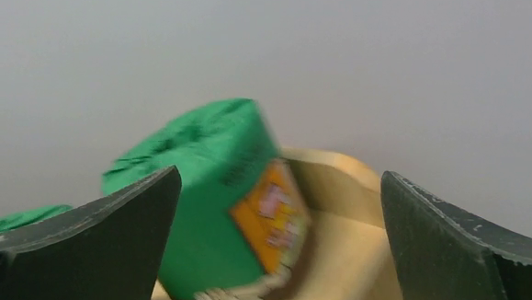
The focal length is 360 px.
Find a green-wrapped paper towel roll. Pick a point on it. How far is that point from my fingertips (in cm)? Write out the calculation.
Where the fingertips would meet: pixel (278, 178), depth ≈ 14.9 cm
Green-wrapped paper towel roll: pixel (237, 236), depth ≈ 19.5 cm
Ahead = object depth − fingertip depth = 19.5 − 14.9 = 4.6 cm
Right of the fingertips ≈ -2.4 cm
Down from the fingertips ≈ 3.7 cm
Straight-line distance = √(ahead² + right² + down²) = √(4.6² + (-2.4)² + 3.7²) = 6.4 cm
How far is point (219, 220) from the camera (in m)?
0.188
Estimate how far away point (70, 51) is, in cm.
32.9
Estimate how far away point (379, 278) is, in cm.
29.4
